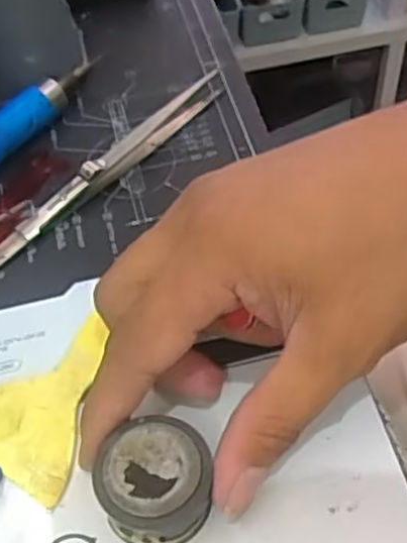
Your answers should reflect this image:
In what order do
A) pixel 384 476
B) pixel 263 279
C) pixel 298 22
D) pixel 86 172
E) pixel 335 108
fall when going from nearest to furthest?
1. pixel 263 279
2. pixel 384 476
3. pixel 86 172
4. pixel 298 22
5. pixel 335 108

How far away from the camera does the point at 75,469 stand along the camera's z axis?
9.75 inches

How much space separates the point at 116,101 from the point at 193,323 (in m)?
0.18

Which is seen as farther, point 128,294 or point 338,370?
point 128,294

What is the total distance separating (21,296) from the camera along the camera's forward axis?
0.966ft

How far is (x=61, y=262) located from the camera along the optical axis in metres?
0.30

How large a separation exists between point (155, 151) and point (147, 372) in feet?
0.48

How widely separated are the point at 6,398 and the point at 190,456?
3.15 inches

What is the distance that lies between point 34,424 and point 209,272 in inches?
3.79

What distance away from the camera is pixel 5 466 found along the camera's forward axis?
250mm

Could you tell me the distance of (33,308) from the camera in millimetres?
290

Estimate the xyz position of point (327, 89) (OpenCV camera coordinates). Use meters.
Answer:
(0.234, -0.340, 1.382)

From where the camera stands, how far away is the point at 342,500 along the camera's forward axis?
237 millimetres

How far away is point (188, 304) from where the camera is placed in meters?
0.22

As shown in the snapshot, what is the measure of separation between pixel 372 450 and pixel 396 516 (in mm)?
24

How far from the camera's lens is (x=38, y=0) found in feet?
1.14

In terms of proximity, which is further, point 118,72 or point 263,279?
point 118,72

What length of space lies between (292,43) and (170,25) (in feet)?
2.56

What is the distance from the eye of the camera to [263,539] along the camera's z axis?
0.753 ft

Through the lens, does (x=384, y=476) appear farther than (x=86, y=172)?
No

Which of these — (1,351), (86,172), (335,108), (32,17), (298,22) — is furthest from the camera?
(335,108)

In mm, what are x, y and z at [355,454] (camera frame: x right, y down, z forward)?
(54, 65, 247)

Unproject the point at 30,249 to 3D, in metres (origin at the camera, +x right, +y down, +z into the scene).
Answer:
(-0.074, -0.009, 0.308)
